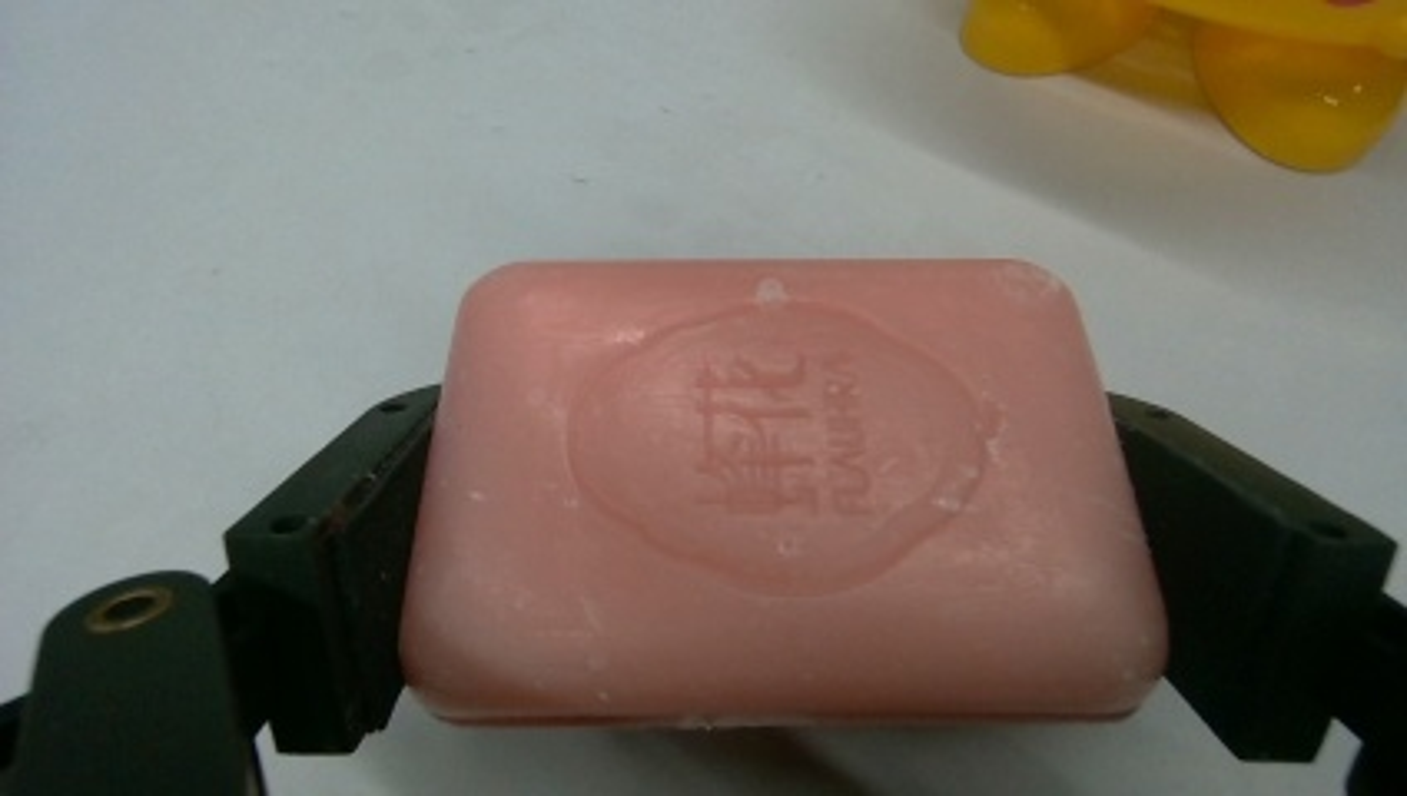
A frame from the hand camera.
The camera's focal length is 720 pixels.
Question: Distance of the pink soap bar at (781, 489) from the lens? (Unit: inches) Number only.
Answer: 2.8

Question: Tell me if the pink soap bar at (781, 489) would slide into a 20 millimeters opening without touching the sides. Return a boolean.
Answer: False

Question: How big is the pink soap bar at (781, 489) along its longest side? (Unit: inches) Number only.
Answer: 2.8

